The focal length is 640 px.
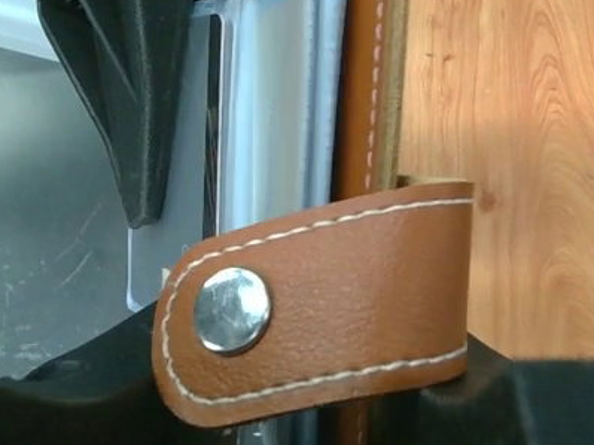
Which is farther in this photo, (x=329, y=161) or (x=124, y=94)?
(x=124, y=94)

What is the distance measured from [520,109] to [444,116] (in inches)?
2.32

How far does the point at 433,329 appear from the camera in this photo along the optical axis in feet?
0.226

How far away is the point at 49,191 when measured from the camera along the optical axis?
582mm

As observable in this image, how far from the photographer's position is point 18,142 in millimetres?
612

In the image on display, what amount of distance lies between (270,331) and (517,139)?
45.0 centimetres

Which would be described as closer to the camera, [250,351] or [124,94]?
[250,351]

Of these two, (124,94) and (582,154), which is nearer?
(124,94)

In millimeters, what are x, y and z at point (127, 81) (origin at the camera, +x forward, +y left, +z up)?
(175, 46, 39)

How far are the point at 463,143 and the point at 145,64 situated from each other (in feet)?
1.214

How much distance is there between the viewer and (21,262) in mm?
565

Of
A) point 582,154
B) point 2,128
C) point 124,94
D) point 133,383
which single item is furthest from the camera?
point 2,128

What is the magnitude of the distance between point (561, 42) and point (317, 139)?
0.471 meters

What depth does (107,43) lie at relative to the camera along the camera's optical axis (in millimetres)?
174

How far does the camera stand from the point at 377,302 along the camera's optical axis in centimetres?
6.8

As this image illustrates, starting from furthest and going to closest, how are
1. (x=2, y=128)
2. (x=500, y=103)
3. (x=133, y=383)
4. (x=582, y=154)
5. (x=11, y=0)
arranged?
1. (x=2, y=128)
2. (x=500, y=103)
3. (x=582, y=154)
4. (x=11, y=0)
5. (x=133, y=383)

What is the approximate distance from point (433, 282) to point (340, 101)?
0.034 metres

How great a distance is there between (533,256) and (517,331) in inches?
2.13

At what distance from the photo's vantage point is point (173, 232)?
6.91 inches

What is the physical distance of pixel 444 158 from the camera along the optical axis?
0.491m

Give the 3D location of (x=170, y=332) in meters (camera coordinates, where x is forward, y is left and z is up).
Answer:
(0.072, 0.014, -0.012)

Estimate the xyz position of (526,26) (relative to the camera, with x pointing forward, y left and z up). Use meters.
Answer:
(0.507, -0.190, 0.162)

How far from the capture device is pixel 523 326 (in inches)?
17.16
